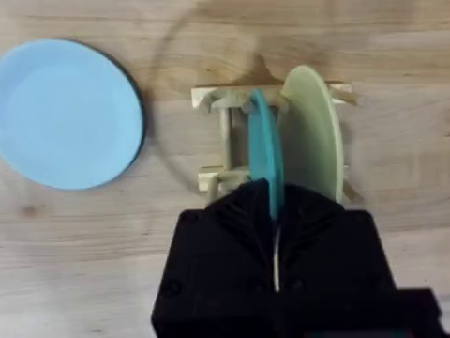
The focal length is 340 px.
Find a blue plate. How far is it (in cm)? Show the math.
Position in the image: (63, 113)
Edge pixels: (62, 40), (62, 188)
Apparent span = 188 - 40 = 148 px
True span ≈ 11.3 cm
Distance from the camera = focal length × true span / apparent span = 340 × 11.3 / 148 = 26.0 cm
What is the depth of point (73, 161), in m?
0.27
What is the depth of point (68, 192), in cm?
28.6
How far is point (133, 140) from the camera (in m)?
0.27
